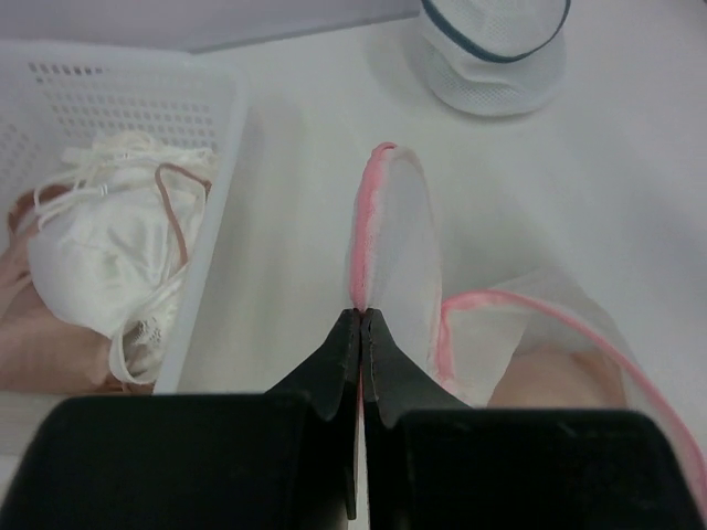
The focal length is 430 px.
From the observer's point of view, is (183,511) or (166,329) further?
(166,329)

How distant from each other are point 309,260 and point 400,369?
0.333 meters

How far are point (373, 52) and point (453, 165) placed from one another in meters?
0.198

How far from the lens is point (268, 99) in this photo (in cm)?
50.8

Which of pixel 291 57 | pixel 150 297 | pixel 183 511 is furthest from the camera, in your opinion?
pixel 291 57

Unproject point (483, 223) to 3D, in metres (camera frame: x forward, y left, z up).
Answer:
(0.442, -0.127, 0.043)

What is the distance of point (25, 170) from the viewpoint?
1.395 ft

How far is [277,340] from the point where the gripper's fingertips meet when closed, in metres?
0.250

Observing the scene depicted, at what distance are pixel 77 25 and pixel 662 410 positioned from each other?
71.1 cm

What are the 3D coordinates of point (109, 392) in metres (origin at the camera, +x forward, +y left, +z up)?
(0.335, 0.195, -0.099)

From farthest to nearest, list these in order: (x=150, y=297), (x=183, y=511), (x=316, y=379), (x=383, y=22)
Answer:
(x=383, y=22), (x=150, y=297), (x=316, y=379), (x=183, y=511)

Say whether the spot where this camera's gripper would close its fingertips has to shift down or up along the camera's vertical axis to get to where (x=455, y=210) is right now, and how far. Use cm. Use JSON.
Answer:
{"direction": "up", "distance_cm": 7.7}

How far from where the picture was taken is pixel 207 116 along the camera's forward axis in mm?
422

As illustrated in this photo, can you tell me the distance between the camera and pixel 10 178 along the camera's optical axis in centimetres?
41.1

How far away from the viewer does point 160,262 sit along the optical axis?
0.319m

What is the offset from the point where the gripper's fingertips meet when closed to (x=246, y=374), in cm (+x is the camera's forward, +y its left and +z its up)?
(22.0, 9.7, -7.5)

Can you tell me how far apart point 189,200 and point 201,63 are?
0.128 metres

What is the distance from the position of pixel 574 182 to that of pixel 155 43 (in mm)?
529

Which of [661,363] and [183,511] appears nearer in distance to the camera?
[183,511]

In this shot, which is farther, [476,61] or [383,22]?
[383,22]

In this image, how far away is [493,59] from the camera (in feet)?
1.384

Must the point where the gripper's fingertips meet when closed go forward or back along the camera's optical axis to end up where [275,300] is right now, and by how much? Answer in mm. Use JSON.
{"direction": "forward", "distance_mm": 250}

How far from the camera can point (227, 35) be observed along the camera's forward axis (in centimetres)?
55.1

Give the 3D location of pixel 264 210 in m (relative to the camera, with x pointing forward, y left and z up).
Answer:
(0.441, 0.097, 0.057)

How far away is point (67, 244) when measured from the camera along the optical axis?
0.300 m

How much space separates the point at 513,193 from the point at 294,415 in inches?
18.27

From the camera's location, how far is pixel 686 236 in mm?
443
